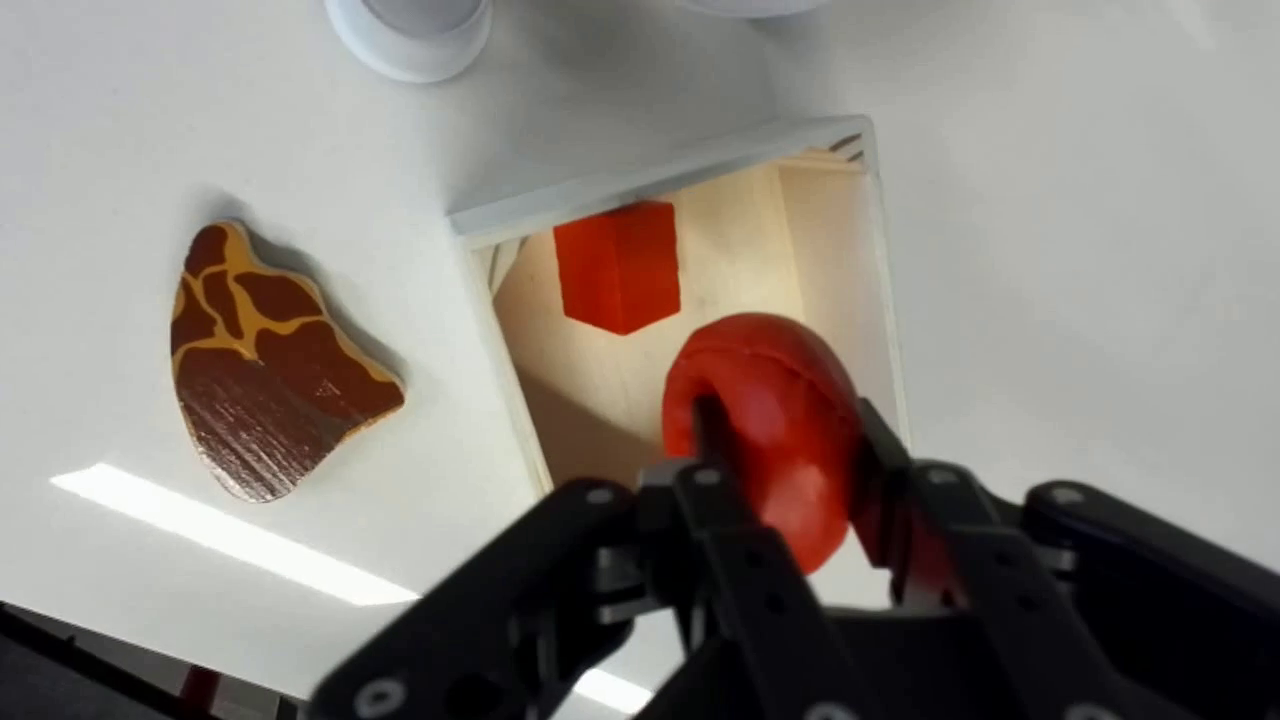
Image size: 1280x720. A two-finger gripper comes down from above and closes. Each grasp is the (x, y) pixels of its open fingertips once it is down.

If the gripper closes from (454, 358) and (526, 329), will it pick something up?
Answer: Yes

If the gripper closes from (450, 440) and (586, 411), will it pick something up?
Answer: Yes

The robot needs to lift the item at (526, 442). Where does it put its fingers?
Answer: [[465, 401], [547, 373]]

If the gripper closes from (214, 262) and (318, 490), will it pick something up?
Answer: No

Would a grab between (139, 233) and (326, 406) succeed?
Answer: No

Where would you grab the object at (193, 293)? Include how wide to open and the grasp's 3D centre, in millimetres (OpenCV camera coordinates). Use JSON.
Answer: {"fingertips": [[144, 436], [363, 285]], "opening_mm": 86, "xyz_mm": [-130, -1, 246]}

